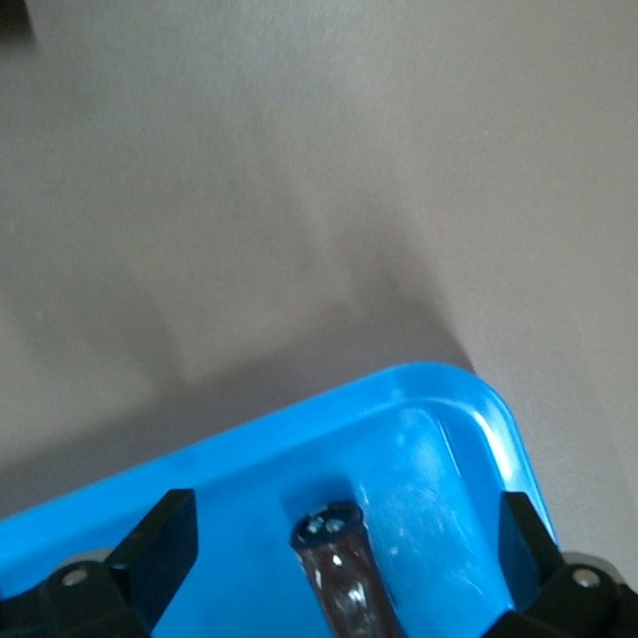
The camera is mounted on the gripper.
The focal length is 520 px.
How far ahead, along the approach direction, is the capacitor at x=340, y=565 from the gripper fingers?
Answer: Looking down the gripper's axis, the fingertips are behind the capacitor at x=340, y=565 by 2.1 cm.
